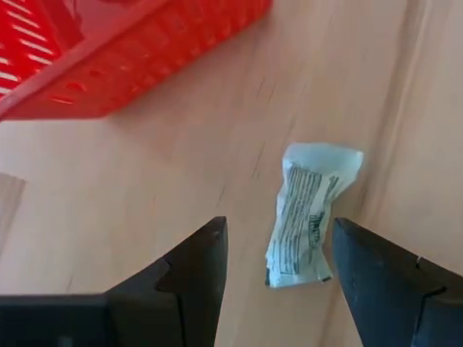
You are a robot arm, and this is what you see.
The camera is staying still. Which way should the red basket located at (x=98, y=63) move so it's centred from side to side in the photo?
right

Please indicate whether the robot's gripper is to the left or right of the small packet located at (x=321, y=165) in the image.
left

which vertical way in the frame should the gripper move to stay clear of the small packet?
down

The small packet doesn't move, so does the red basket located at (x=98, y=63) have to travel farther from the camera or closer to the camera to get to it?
farther

